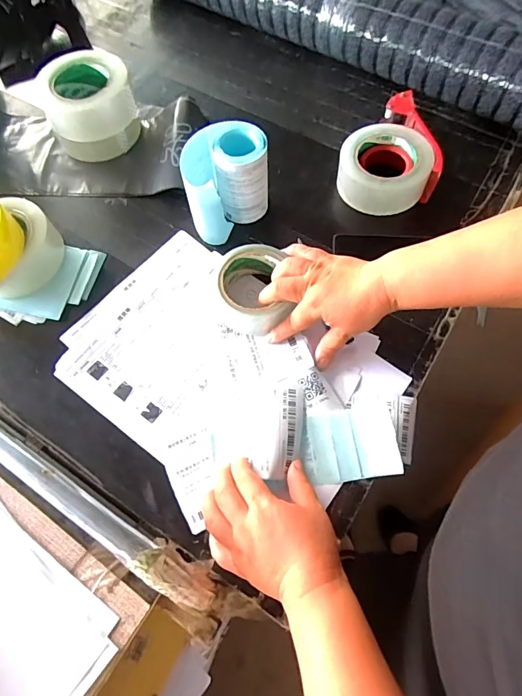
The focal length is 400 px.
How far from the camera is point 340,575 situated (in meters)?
0.334

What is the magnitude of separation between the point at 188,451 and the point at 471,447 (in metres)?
1.155

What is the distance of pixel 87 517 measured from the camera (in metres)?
0.343

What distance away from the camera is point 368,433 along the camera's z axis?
434 millimetres

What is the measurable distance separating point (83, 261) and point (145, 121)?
0.275m

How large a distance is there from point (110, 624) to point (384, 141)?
2.089 feet

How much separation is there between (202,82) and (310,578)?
75.6 cm

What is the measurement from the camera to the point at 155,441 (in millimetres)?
438

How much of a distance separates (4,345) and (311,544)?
0.430m

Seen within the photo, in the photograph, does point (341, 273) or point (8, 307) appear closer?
point (341, 273)

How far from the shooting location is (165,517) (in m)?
0.413

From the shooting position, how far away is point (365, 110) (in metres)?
0.641

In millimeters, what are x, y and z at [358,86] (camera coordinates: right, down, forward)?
(161, -434, 672)

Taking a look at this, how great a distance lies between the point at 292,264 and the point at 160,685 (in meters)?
0.577

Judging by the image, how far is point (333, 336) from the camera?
0.447 metres

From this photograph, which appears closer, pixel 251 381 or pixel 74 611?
pixel 74 611

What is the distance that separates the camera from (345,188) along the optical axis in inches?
21.48

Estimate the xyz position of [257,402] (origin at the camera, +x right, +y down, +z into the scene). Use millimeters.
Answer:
(-4, 60, 443)

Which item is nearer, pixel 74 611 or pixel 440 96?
pixel 74 611

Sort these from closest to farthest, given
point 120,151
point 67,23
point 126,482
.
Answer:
1. point 126,482
2. point 120,151
3. point 67,23

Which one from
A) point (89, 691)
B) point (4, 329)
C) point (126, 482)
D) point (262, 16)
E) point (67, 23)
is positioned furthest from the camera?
point (67, 23)

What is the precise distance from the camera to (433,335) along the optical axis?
18.94 inches

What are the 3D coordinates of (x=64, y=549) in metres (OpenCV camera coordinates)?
(-0.181, 0.185, 0.368)
